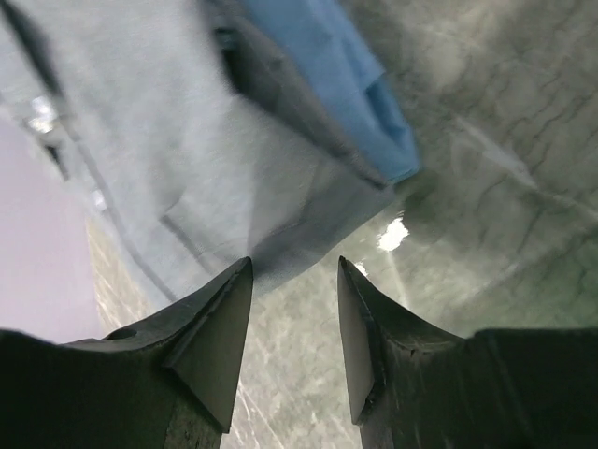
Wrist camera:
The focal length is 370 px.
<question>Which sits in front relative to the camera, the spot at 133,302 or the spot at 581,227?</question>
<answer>the spot at 581,227</answer>
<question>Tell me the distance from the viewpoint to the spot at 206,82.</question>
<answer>11.7 centimeters</answer>
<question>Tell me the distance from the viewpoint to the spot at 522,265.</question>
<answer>12.5 centimeters</answer>
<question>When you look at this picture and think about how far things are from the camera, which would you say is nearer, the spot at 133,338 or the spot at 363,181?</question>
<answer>the spot at 133,338</answer>
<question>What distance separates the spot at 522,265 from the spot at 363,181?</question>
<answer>6.3 centimeters</answer>
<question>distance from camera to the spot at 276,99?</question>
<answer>11.7 centimeters</answer>
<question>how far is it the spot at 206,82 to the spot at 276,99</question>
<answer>2.3 centimeters</answer>
